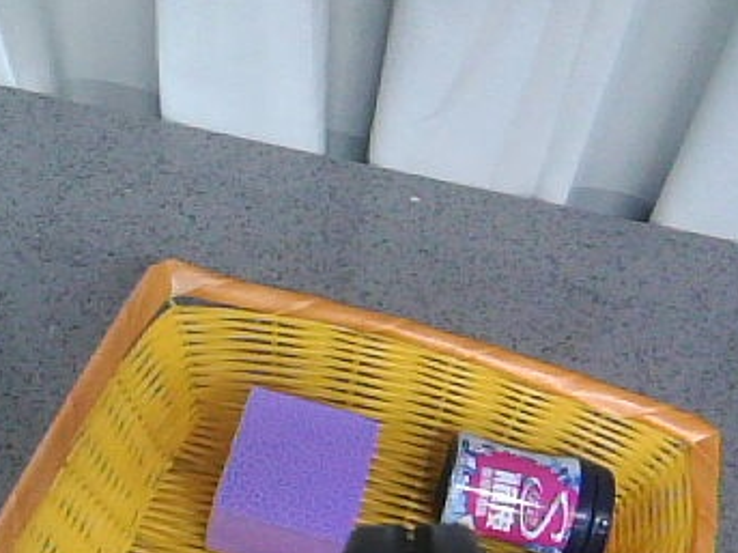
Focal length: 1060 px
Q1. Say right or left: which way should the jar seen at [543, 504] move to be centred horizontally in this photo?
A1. Left.

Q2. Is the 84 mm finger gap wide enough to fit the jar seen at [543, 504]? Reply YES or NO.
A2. YES.

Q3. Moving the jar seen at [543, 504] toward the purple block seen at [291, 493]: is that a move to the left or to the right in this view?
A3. Left.

